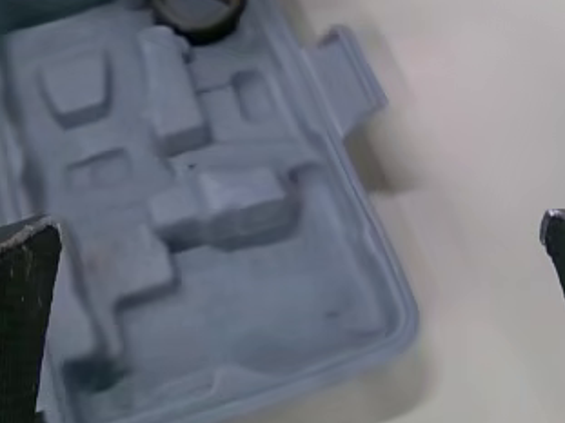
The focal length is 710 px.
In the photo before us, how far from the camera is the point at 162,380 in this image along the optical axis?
0.23 m

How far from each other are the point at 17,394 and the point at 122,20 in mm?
241

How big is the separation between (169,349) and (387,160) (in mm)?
110

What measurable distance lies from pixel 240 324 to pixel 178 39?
0.12 meters

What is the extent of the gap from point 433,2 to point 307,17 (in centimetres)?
5.7

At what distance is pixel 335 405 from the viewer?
23.5 cm

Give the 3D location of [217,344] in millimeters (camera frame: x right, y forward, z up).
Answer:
(-22, 239, -44)

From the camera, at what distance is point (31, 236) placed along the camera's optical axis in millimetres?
92

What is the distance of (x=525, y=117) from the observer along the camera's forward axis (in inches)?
11.45

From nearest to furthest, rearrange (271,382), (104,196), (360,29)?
(271,382)
(104,196)
(360,29)

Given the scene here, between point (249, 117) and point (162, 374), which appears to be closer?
point (162, 374)

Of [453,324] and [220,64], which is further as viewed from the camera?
[220,64]

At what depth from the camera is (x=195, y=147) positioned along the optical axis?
0.879ft

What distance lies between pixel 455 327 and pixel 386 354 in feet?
0.11

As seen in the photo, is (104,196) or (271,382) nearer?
(271,382)

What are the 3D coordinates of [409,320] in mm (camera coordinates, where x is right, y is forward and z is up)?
(41, 233, -35)

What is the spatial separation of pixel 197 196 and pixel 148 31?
7.8cm

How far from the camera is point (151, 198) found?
25.7 centimetres

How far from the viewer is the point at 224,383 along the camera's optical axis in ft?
0.74

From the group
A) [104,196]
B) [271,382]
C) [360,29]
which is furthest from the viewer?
[360,29]

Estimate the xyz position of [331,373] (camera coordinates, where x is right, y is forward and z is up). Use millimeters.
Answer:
(15, 225, -50)

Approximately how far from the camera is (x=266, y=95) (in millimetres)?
279

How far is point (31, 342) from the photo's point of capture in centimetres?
8.9
